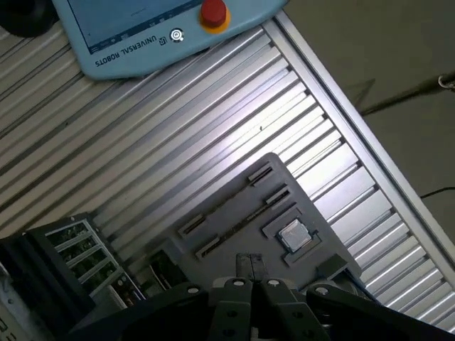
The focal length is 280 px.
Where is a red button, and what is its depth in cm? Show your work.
Position in the image: (218, 13)
Opposite edges: (201, 13), (225, 13)
Apparent size = 225 - 201 = 24 px
Physical size ≈ 2.7 cm
Distance from the camera = focal length * physical size / apparent size = 280 * 2.7 / 24 = 31.5 cm
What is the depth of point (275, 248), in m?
0.37
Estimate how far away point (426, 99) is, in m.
0.98
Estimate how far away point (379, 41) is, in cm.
97.7
